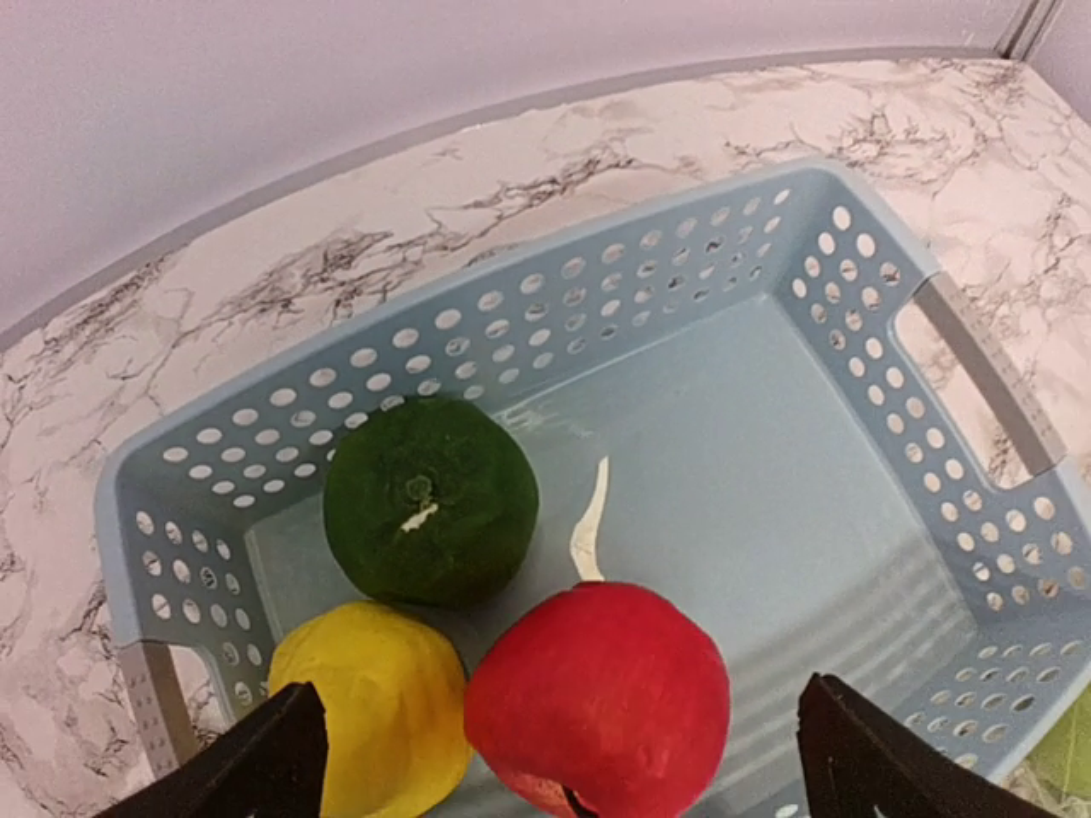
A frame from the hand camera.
Question: If the image were spun a whole turn in its own plane, would the red fruit at 600,699 lie to the left or right of the yellow lemon? Return JSON.
Answer: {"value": "right"}

Question: From the camera's view, can you rule out the yellow lemon being to the left of the red fruit at 600,699? Return JSON.
Answer: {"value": "no"}

